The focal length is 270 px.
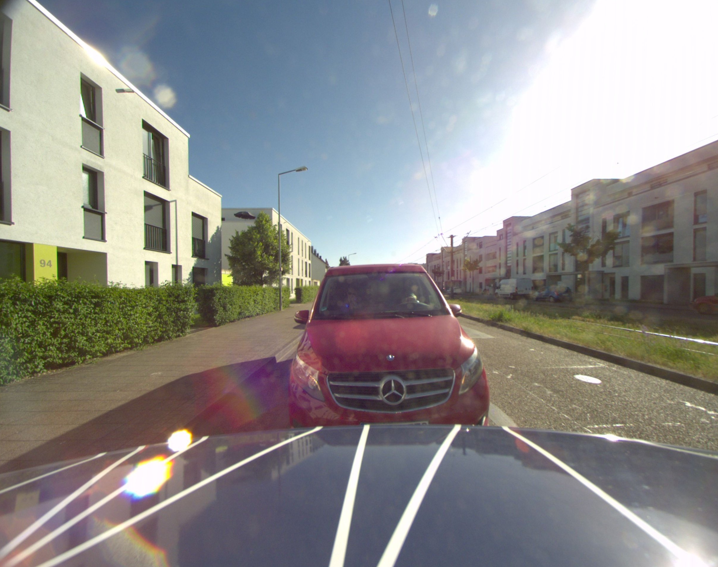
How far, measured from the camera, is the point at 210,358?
20.0 feet

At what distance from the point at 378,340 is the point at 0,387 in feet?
18.5

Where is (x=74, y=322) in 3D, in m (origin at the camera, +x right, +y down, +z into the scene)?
(-5.09, 0.71, 4.99)

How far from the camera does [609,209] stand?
88.8ft

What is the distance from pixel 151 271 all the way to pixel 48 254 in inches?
151

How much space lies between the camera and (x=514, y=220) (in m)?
44.5

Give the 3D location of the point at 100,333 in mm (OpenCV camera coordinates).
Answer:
(-5101, 992, 5494)

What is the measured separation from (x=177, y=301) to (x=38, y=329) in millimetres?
3103

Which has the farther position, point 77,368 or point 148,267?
point 148,267

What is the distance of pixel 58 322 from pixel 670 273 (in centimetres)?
3135

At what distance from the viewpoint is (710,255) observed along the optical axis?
1894 centimetres

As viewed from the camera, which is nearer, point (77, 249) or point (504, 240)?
point (77, 249)

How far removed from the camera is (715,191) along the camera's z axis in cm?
1878

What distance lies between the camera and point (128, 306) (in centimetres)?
600

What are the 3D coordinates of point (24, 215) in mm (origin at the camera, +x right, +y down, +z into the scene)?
(-8653, -1762, 7334)

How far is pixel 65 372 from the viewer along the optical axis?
16.8 feet

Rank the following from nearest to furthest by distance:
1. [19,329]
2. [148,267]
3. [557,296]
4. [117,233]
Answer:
[19,329] → [117,233] → [148,267] → [557,296]

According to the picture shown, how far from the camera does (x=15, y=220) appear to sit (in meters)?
7.15

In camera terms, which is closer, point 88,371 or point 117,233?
point 88,371

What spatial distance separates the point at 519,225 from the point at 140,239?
49402 millimetres

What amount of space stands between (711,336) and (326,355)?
12.3 meters

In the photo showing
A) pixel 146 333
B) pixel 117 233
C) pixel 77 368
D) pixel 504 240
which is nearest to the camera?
pixel 77 368

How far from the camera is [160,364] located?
5.63 metres
